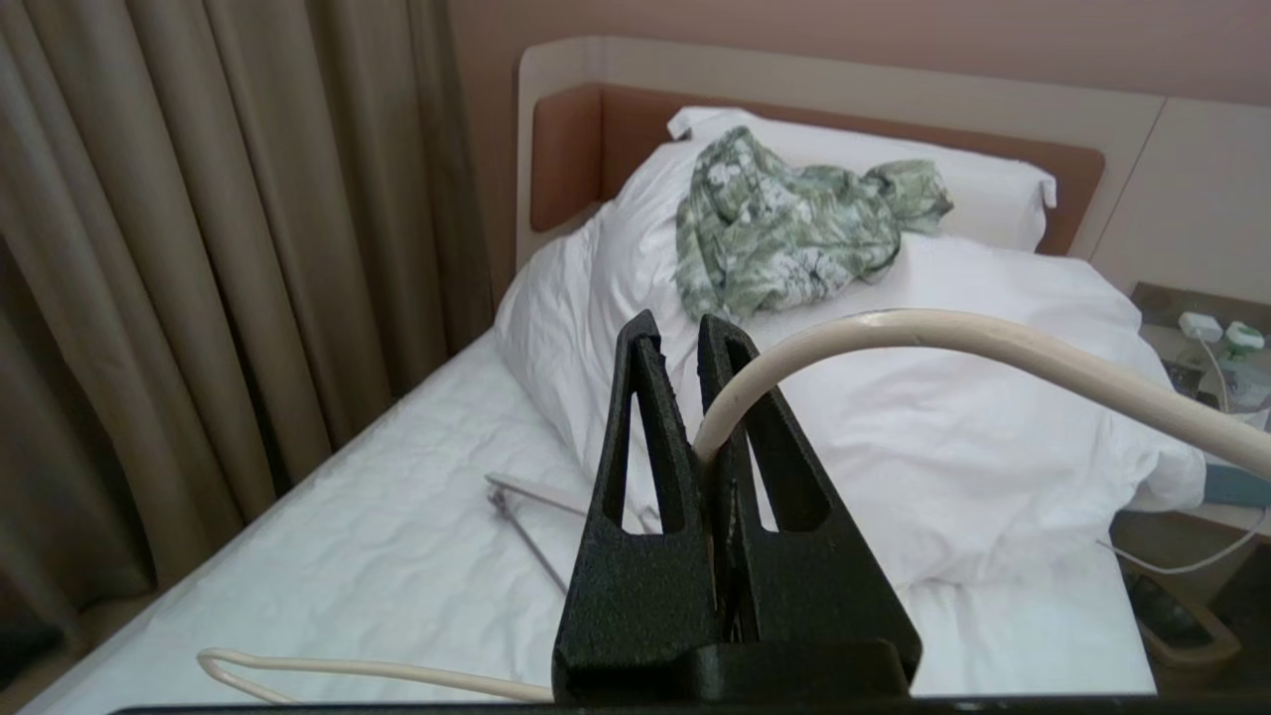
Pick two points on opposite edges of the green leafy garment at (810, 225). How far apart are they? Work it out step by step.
Physical span ≈ 40.0 cm
Opposite edges: (677, 221), (936, 229)
Span in pixels = √((936 − 677)² + (229 − 221)²) = 259 px
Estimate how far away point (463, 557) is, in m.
0.903
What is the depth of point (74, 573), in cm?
141.1
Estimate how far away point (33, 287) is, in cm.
119.8
